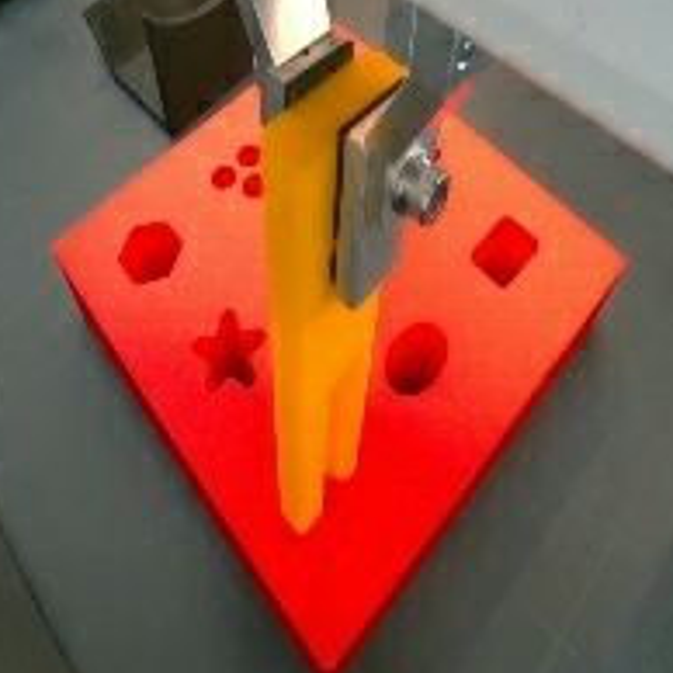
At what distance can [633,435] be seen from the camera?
316mm

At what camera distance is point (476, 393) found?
268 mm

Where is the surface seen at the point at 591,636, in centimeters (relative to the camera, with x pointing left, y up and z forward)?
(-12.4, -11.0, 26.9)

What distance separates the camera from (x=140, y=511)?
0.29m

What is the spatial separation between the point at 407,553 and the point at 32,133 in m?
0.38

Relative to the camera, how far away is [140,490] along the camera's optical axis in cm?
29.3

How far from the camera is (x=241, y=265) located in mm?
297

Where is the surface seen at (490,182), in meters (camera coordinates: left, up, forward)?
(-0.090, 0.068, 0.328)

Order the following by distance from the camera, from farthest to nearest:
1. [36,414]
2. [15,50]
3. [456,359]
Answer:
[15,50]
[36,414]
[456,359]

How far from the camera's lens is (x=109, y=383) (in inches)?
12.63

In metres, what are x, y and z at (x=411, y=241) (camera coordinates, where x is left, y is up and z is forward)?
(-0.041, 0.040, 0.307)

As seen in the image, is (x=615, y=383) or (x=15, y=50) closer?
(x=615, y=383)

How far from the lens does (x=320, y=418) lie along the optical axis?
18.4 cm

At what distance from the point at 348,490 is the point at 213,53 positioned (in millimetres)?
284

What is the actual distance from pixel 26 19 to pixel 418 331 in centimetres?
43.1

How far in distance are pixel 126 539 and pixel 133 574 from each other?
0.01 meters

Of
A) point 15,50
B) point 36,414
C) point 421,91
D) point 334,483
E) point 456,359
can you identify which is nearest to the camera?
point 421,91

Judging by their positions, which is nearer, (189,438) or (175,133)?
(189,438)

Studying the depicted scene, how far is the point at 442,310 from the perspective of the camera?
0.29m

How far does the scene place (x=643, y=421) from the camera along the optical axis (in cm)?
32.0

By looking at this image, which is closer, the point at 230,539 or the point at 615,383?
the point at 230,539

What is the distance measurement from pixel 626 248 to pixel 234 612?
305 millimetres

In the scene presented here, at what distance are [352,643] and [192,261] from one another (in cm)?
17.1
